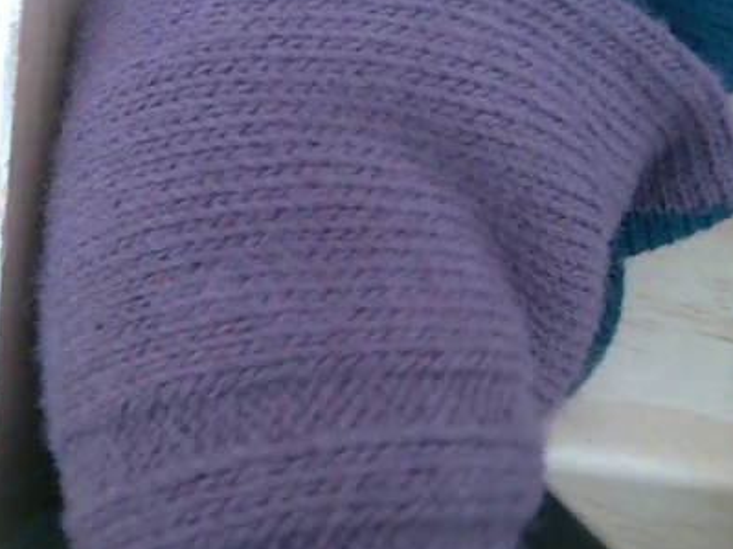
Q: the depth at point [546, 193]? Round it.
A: 6 centimetres
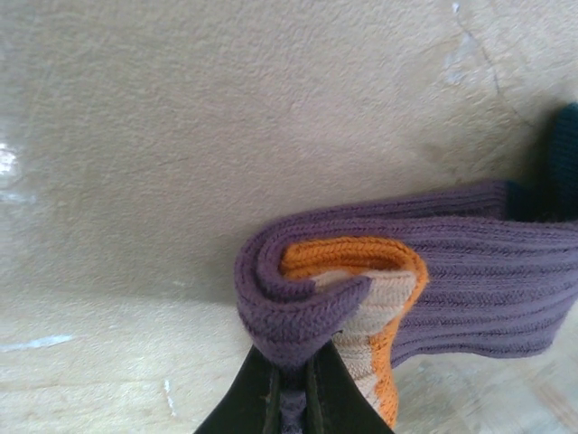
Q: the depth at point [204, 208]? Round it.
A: 8 centimetres
